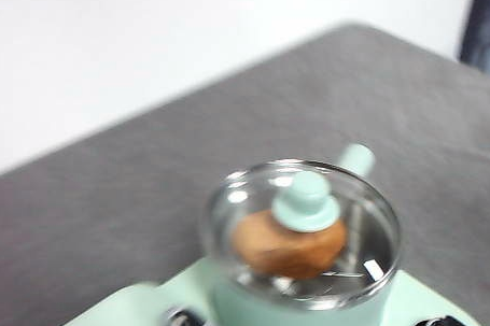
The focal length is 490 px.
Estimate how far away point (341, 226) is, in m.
0.41
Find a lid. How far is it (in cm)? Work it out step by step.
Location: (311, 197)
Endpoints: (208, 254), (395, 216)
Size in the image = sqrt((395 - 208)**2 + (254 - 216)**2) = 191 px
True size ~ 15.2 cm
Depth = focal length * true size / size in the image = 490 * 15.2 / 191 = 39.0 cm
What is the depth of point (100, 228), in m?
0.55
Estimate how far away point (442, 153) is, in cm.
72.0
